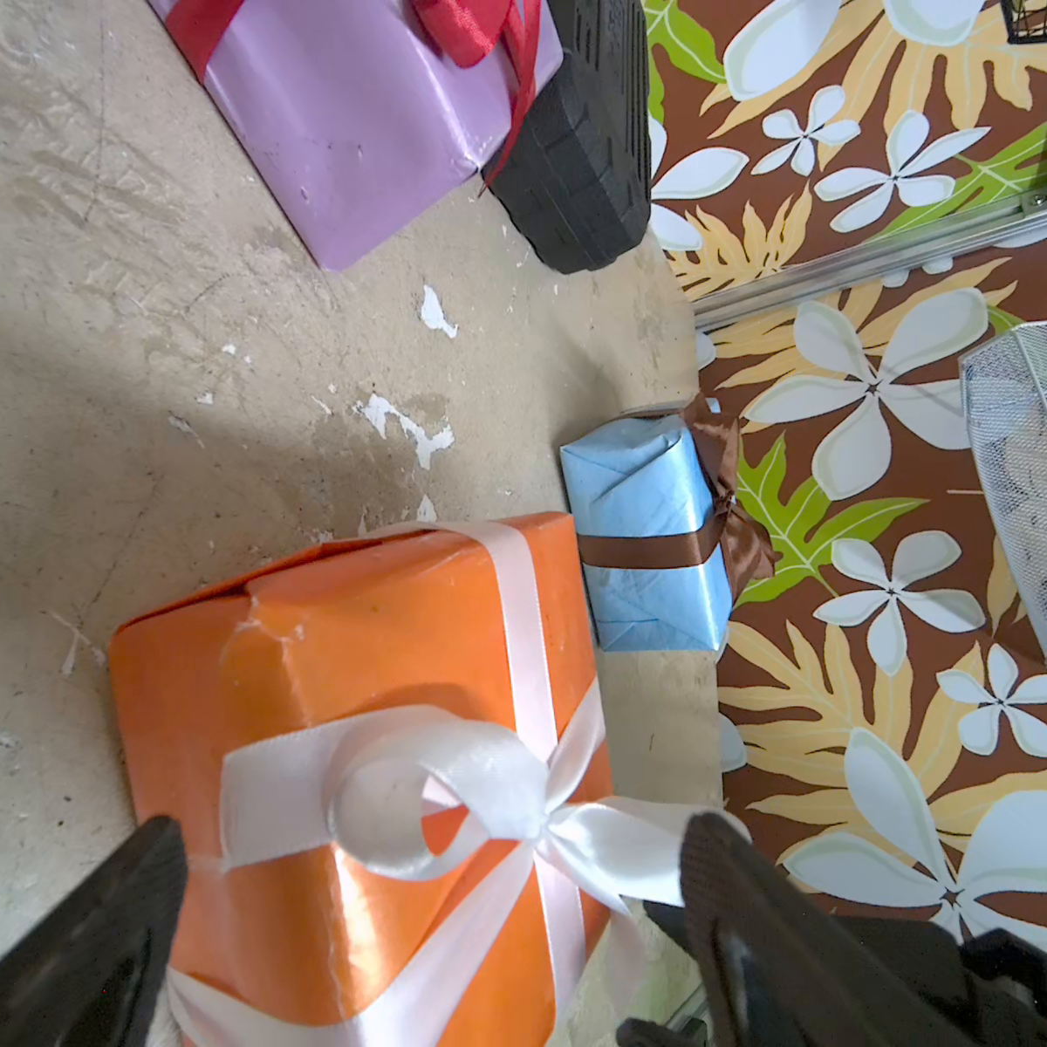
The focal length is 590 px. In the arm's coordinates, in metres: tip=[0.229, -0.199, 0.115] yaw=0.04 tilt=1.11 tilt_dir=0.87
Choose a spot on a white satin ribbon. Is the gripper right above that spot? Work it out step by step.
White satin ribbon: at (345, 783)
Spot straight below the gripper: (365, 834)
Error right in the image ≈ -0.003 m
Error up in the image ≈ 0.008 m
Image right, in the arm's axes = (cos(yaw), sin(yaw)) = (cos(0.04), sin(0.04)) = (0.999, 0.040)
Image up, in the arm's axes = (-sin(yaw), cos(yaw)) = (-0.040, 0.999)
Move = error right × image right + error up × image up = -0.003 × (0.999, 0.040) + 0.008 × (-0.040, 0.999) = (-0.003, 0.008) m
Goal = tip + move = (0.229, -0.199) + (-0.003, 0.008) = (0.226, -0.191) m
Length of the move = √((-0.003)² + 0.008²) = 0.009 m
Lined up (within 0.02 m)? 0.009 < 0.02, so yes
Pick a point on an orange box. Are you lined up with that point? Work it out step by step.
Orange box: at (362, 626)
Spot straight below the gripper: (365, 834)
Error right in the image ≈ 0.004 m
Error up in the image ≈ 0.036 m
Image right, in the arm's axes = (cos(yaw), sin(yaw)) = (cos(0.04), sin(0.04)) = (0.999, 0.040)
Image up, in the arm's axes = (-sin(yaw), cos(yaw)) = (-0.040, 0.999)
Move = error right × image right + error up × image up = 0.004 × (0.999, 0.040) + 0.036 × (-0.040, 0.999) = (0.003, 0.036) m
Goal = tip + move = (0.229, -0.199) + (0.003, 0.036) = (0.232, -0.163) m
Length of the move = √(0.003² + 0.036²) = 0.036 m
Lined up (within 0.02 m)? 0.036 ≥ 0.02, so no
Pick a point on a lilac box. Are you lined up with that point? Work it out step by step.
Lilac box: at (356, 114)
Spot straight below the gripper: (365, 834)
Error right in the image ≈ 0.019 m
Error up in the image ≈ 0.186 m
Image right, in the arm's axes = (cos(yaw), sin(yaw)) = (cos(0.04), sin(0.04)) = (0.999, 0.040)
Image up, in the arm's axes = (-sin(yaw), cos(yaw)) = (-0.040, 0.999)
Move = error right × image right + error up × image up = 0.019 × (0.999, 0.040) + 0.186 × (-0.040, 0.999) = (0.012, 0.187) m
Goal = tip + move = (0.229, -0.199) + (0.012, 0.187) = (0.241, -0.012) m
Length of the move = √(0.012² + 0.187²) = 0.187 m
Lined up (within 0.02 m)? 0.187 ≥ 0.02, so no
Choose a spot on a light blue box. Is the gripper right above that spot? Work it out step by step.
Light blue box: at (635, 482)
Spot straight below the gripper: (365, 834)
Error right in the image ≈ 0.260 m
Error up in the image ≈ 0.134 m
Image right, in the arm's axes = (cos(yaw), sin(yaw)) = (cos(0.04), sin(0.04)) = (0.999, 0.040)
Image up, in the arm's axes = (-sin(yaw), cos(yaw)) = (-0.040, 0.999)
Move = error right × image right + error up × image up = 0.260 × (0.999, 0.040) + 0.134 × (-0.040, 0.999) = (0.254, 0.144) m
Goal = tip + move = (0.229, -0.199) + (0.254, 0.144) = (0.483, -0.055) m
Length of the move = √(0.254² + 0.144²) = 0.292 m
Lined up (within 0.02 m)? 0.292 ≥ 0.02, so no
